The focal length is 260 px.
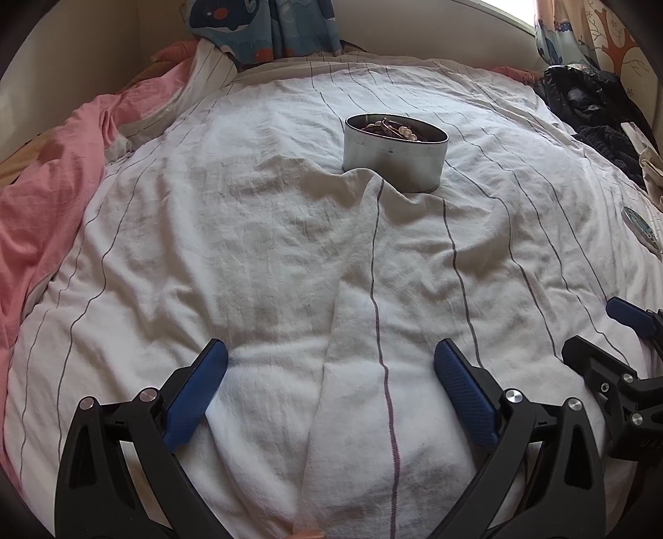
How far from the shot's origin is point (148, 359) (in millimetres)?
100

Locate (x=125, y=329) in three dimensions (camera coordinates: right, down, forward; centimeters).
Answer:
(-12.3, 3.5, 11.5)

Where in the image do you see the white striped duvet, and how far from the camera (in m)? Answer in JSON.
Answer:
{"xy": [257, 231], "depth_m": 0.155}

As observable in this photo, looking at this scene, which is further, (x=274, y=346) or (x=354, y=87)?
(x=354, y=87)

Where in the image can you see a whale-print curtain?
(265, 29)

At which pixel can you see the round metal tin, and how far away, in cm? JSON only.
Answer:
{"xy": [395, 153], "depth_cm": 17.9}

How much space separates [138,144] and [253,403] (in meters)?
0.537

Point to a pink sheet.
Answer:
[45,199]

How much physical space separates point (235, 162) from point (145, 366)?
18.2 cm

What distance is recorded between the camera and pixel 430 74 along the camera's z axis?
576 millimetres

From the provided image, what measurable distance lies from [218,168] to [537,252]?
277mm

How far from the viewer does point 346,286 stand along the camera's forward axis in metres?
0.125

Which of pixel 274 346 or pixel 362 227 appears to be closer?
pixel 274 346

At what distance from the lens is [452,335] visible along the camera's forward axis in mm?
114

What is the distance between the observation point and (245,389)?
0.285 feet

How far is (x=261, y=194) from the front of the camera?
0.178 metres

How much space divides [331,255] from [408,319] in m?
0.054

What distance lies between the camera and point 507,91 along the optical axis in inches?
21.77

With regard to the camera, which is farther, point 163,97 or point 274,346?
point 163,97

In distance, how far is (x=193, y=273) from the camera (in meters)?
0.131

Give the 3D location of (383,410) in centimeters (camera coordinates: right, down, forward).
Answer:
(1.9, 4.8, 7.8)
